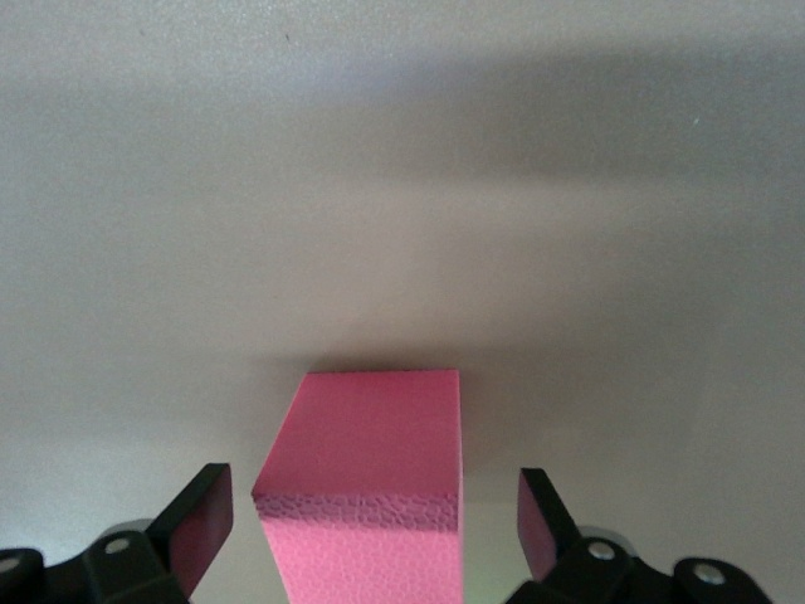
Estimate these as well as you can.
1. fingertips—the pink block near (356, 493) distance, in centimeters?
about 3.7 centimeters
